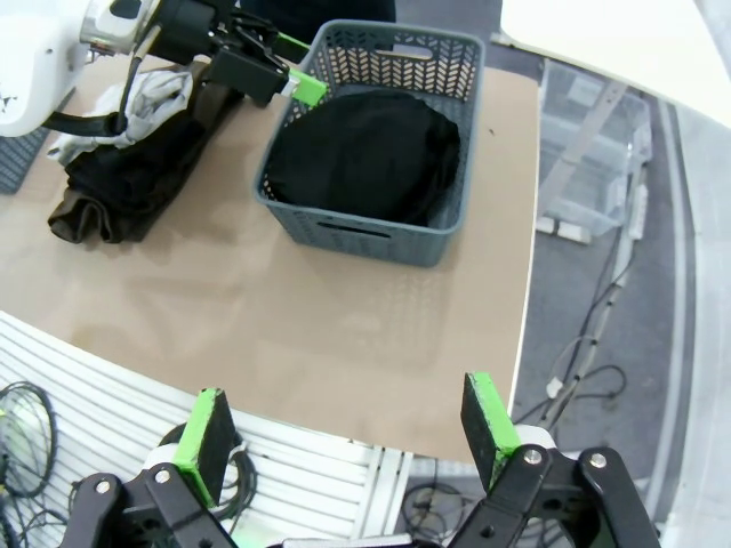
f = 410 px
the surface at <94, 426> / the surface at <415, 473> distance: 93.4 cm
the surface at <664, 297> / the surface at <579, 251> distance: 41.8 cm
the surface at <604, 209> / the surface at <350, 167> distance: 141.7 cm
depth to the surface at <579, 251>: 143.0 cm
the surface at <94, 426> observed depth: 61.6 cm
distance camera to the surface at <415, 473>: 119.7 cm
